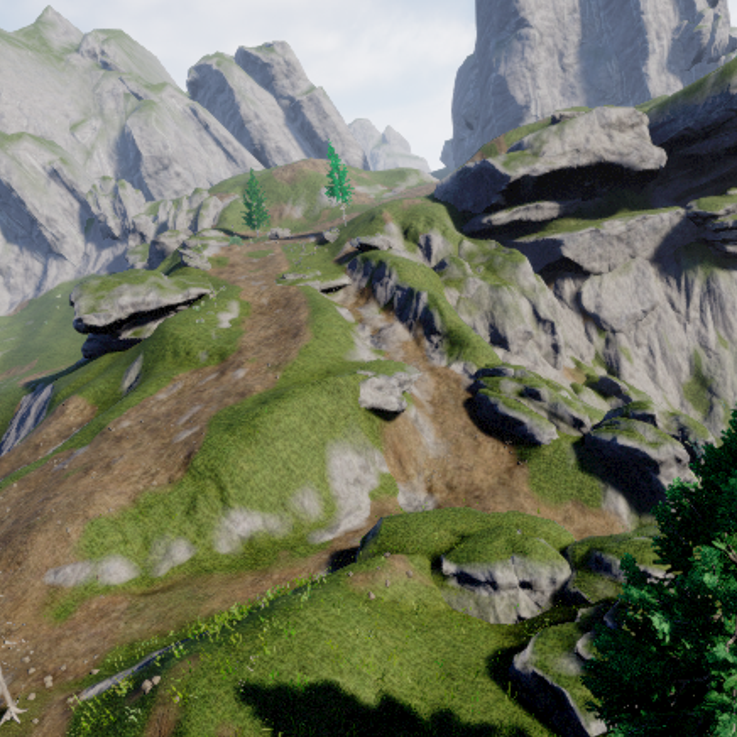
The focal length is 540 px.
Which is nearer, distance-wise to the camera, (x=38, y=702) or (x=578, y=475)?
(x=38, y=702)

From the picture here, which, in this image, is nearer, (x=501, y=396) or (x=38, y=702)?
(x=38, y=702)

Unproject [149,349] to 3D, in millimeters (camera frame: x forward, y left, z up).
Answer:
(47895, 19228, 1682)

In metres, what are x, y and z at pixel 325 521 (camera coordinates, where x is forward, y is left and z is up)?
(31.39, 2.49, -8.91)

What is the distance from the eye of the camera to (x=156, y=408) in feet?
127

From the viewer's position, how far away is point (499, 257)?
204ft

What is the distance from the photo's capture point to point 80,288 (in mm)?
56758

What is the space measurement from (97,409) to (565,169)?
56570 millimetres

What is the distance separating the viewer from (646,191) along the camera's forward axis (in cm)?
7184

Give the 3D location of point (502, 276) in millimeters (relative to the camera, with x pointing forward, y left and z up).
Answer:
(60621, -15113, 10315)

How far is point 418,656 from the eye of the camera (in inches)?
750

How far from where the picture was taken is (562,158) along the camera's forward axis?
6386 centimetres

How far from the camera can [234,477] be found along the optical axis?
31098 millimetres

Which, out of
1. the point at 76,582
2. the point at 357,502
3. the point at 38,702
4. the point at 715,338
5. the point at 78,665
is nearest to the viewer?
the point at 38,702

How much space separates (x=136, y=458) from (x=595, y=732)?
28.0 m

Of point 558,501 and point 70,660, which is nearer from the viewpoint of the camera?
point 70,660

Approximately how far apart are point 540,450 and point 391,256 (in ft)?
99.4

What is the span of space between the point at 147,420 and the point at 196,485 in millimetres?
8765

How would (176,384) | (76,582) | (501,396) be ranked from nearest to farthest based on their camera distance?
(76,582)
(501,396)
(176,384)

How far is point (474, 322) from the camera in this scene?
57.4 meters

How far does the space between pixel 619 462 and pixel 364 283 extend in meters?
33.3

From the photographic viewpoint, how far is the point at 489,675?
61.2 feet

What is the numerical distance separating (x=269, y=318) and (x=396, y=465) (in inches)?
824
